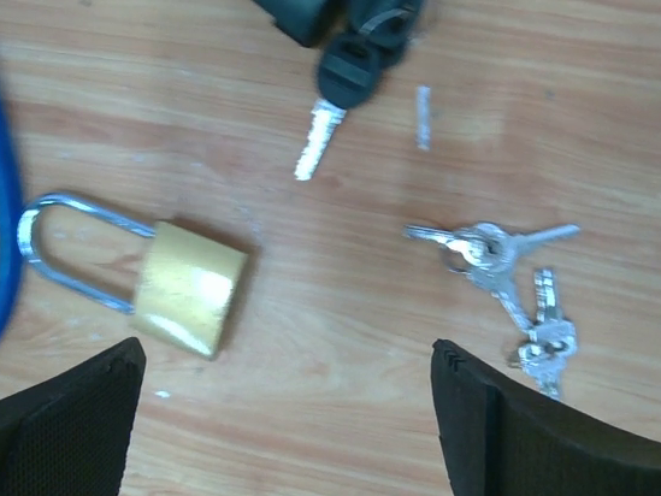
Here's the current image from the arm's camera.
Q1. Using clock directions with 12 straight ahead, is the brass padlock nearer 9 o'clock or 3 o'clock for someone in front of the camera facing it?
A1. 3 o'clock

Q2. In a left-right mirrored copy of the photo, which side of the brass padlock is the silver key @ 326,114 on, left or right?
A2. Left

Q3. Suppose a haze effect is added that grows stronger toward the bottom of the picture; which of the thin key @ 350,59 or the brass padlock looks hazier?
A3. The brass padlock

